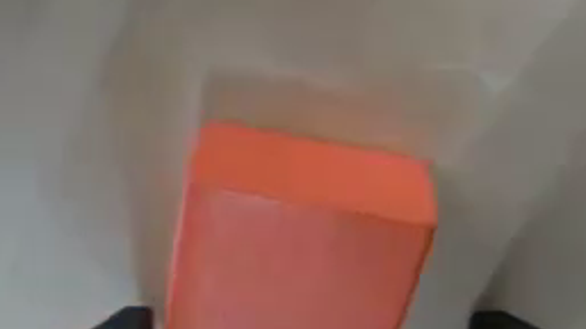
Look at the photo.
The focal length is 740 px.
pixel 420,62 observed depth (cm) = 8.8
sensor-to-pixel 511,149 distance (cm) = 9.2
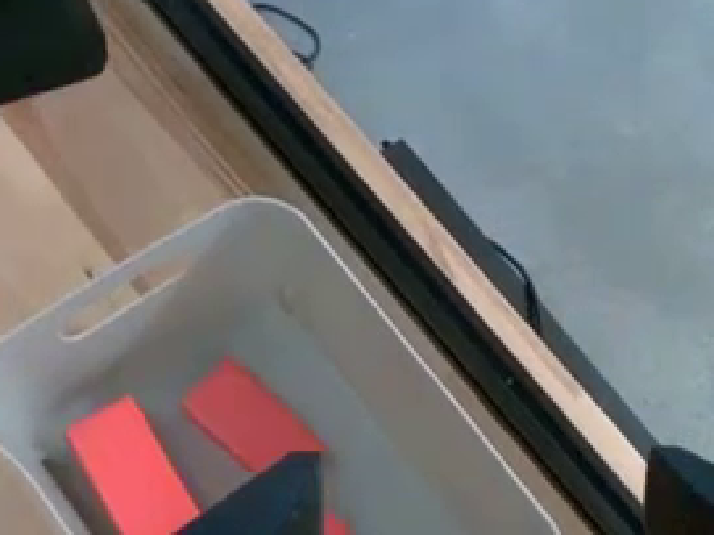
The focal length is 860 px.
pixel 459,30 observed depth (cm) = 162.3
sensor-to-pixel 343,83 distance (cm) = 154.1
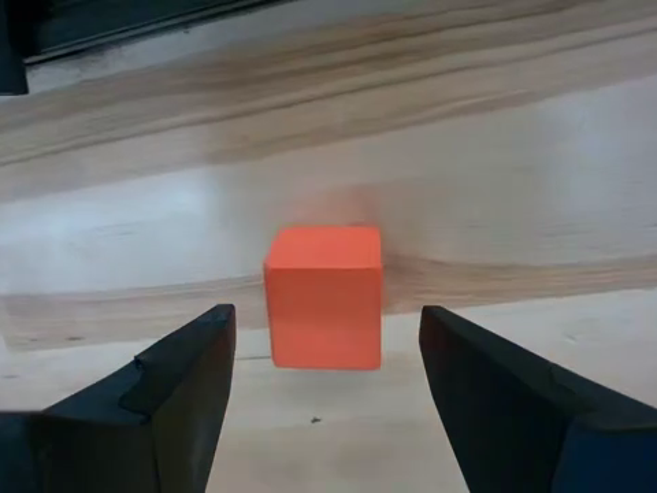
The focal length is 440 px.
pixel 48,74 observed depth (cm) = 12.7
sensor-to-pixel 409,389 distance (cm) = 15.9
